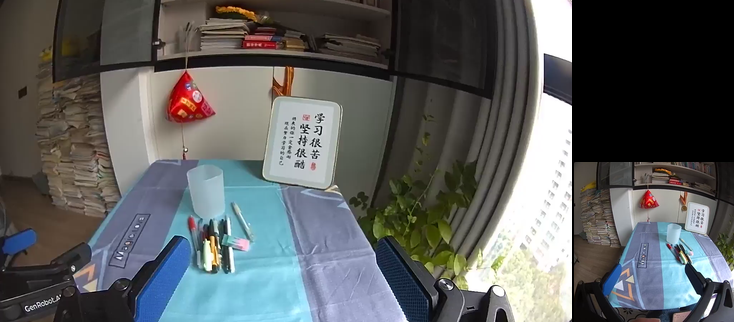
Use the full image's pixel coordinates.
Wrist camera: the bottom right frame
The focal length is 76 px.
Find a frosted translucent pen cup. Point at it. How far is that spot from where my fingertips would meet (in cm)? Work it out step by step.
Where the fingertips would meet: at (654, 262), depth ≈ 13.1 cm
Frosted translucent pen cup: at (674, 233), depth ≈ 37.9 cm
Ahead = object depth - fingertip depth = 37.9 - 13.1 = 24.8 cm
Right of the fingertips ≈ 10.1 cm
Down from the fingertips ≈ -7.9 cm
Distance = √(ahead² + right² + down²) = √(24.8² + 10.1² + (-7.9)²) = 27.9 cm
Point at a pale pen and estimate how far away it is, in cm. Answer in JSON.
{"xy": [686, 244], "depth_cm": 41.2}
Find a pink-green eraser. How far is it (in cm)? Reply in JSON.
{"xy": [689, 252], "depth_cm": 34.5}
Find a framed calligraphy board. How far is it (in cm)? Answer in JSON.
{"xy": [697, 218], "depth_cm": 50.1}
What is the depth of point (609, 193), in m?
0.660
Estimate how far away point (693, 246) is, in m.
0.404
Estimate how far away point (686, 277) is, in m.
0.257
